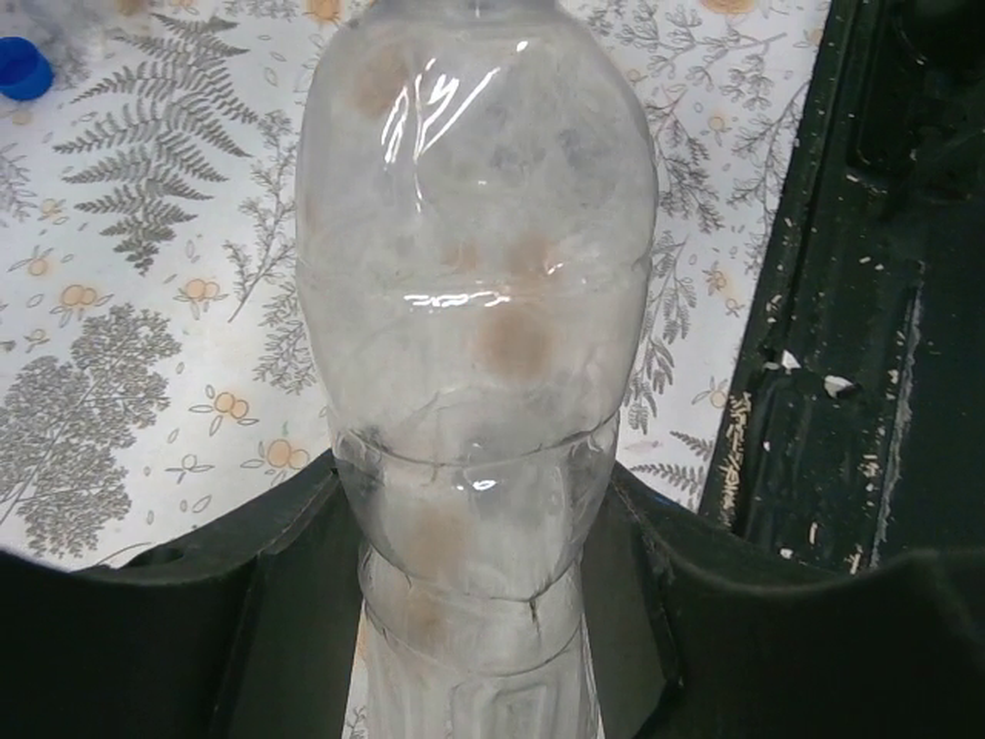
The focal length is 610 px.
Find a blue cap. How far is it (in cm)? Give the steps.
Pixel: (25, 70)
Endpoints: (26, 40), (26, 99)
Apparent size = 99 − 40 = 59 px
Real size ≈ 3.0 cm
Distance = focal length × real size / apparent size = 610 × 3.0 / 59 = 31.0 cm
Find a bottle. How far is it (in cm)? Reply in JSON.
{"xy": [477, 180], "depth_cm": 9.0}
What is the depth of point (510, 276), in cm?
9.1
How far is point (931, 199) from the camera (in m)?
0.34
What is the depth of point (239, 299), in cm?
30.1
